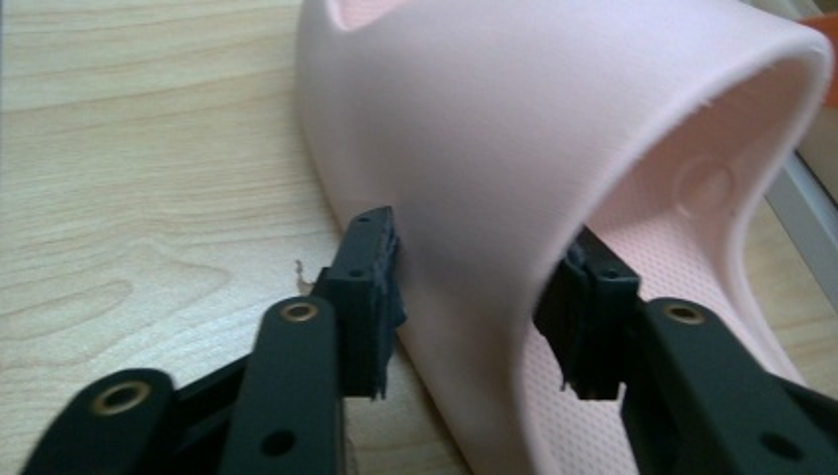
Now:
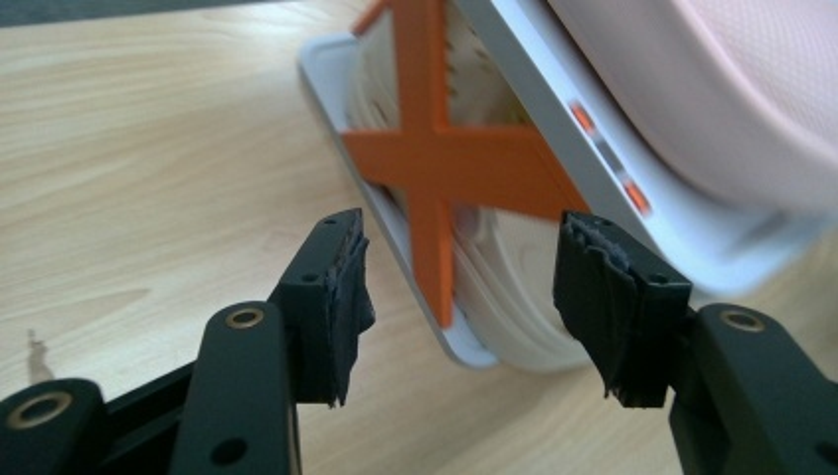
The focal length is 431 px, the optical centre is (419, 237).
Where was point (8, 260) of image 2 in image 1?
[265, 148]
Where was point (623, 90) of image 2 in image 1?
out of view
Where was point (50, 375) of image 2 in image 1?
hidden
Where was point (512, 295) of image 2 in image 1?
out of view
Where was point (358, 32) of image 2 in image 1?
out of view
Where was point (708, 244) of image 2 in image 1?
out of view
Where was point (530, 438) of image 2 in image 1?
out of view
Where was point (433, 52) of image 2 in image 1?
out of view
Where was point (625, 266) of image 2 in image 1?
on the gripper
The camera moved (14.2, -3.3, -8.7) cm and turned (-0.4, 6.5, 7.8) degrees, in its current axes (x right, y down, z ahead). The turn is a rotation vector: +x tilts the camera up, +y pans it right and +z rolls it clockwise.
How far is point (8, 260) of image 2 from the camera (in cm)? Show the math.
Match in image 1: (265, 148)
Lens distortion: small
Corrected for the turn = (265, 148) rotated by (0.4, -6.5, -7.8) degrees = (195, 167)
Parallax in x = 195 - 8 = 187 px
Pixels from centre = 195 - 419 = -224 px
Depth = (focal length * move right - pixels from centre * move ahead) / parallax = (431 * 14.2 - (-224) * (-8.7)) / 187 = (6120.2 - 1948.8) / 187 = 4171.4 / 187 = 22.3 cm
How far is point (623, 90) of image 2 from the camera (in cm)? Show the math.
Match in image 1: out of view, so can't triangulate
Depth ≈ 12.0 cm
